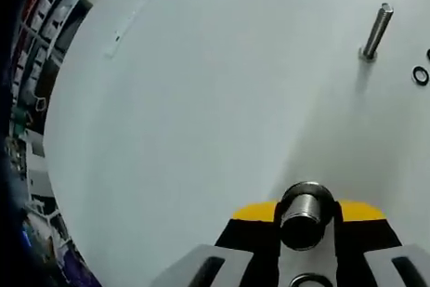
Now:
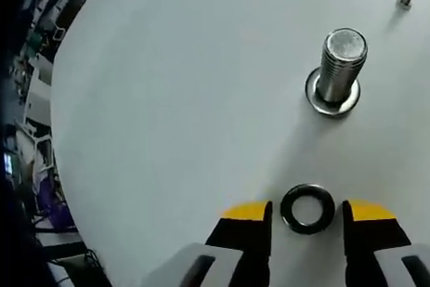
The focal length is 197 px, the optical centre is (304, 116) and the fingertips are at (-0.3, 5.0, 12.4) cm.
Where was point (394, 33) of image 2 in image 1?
[365, 95]
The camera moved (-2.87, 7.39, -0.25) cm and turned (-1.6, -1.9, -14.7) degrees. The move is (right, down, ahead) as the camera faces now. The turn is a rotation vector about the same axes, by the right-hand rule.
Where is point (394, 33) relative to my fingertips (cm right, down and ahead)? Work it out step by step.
In image 1: (365, 95)
Lens distortion: too large to triangulate
Estimated depth: about 15.4 cm
Right of the camera: about 8.1 cm
Down from the camera: about -7.4 cm
Offset = (right, down, depth) - fingertips = (8.1, -7.4, 15.4) - (-0.3, 5.0, 12.4) = (8.4, -12.4, 3.0) cm
If I closed now, would that point be between the fingertips? no
